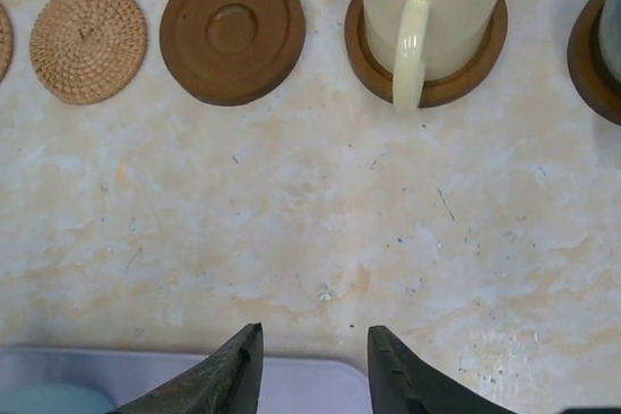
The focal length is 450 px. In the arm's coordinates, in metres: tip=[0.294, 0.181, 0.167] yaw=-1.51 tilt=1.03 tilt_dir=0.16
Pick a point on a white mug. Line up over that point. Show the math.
White mug: at (423, 39)
Spot straight below the gripper: (355, 337)
Gap right in the picture ≈ 0.043 m
Gap up in the picture ≈ 0.147 m
Picture right, in the arm's axes = (cos(yaw), sin(yaw)) = (cos(-1.51), sin(-1.51)) = (0.061, -0.998)
Picture up, in the arm's axes = (-sin(yaw), cos(yaw)) = (0.998, 0.061)
Move = gap right × picture right + gap up × picture up = 0.043 × (0.061, -0.998) + 0.147 × (0.998, 0.061) = (0.149, -0.034) m
Target = tip + move = (0.294, 0.181) + (0.149, -0.034) = (0.443, 0.147) m
Length of the move = √(0.149² + (-0.034)²) = 0.153 m
Lined up already (within 0.02 m)? 0.153 ≥ 0.02, so no
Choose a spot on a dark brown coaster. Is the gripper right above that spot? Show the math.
Dark brown coaster: at (612, 101)
Spot straight below the gripper: (355, 337)
Gap right in the picture ≈ 0.165 m
Gap up in the picture ≈ 0.148 m
Picture right, in the arm's axes = (cos(yaw), sin(yaw)) = (cos(-1.51), sin(-1.51)) = (0.061, -0.998)
Picture up, in the arm's axes = (-sin(yaw), cos(yaw)) = (0.998, 0.061)
Move = gap right × picture right + gap up × picture up = 0.165 × (0.061, -0.998) + 0.148 × (0.998, 0.061) = (0.158, -0.156) m
Target = tip + move = (0.294, 0.181) + (0.158, -0.156) = (0.452, 0.025) m
Length of the move = √(0.158² + (-0.156)²) = 0.222 m
Lined up (within 0.02 m)? 0.222 ≥ 0.02, so no
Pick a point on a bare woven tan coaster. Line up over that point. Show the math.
Bare woven tan coaster: at (86, 41)
Spot straight below the gripper: (355, 337)
Gap right in the picture ≈ -0.208 m
Gap up in the picture ≈ 0.227 m
Picture right, in the arm's axes = (cos(yaw), sin(yaw)) = (cos(-1.51), sin(-1.51)) = (0.061, -0.998)
Picture up, in the arm's axes = (-sin(yaw), cos(yaw)) = (0.998, 0.061)
Move = gap right × picture right + gap up × picture up = -0.208 × (0.061, -0.998) + 0.227 × (0.998, 0.061) = (0.214, 0.221) m
Target = tip + move = (0.294, 0.181) + (0.214, 0.221) = (0.508, 0.402) m
Length of the move = √(0.214² + 0.221²) = 0.308 m
Lined up already (within 0.02 m)? 0.308 ≥ 0.02, so no
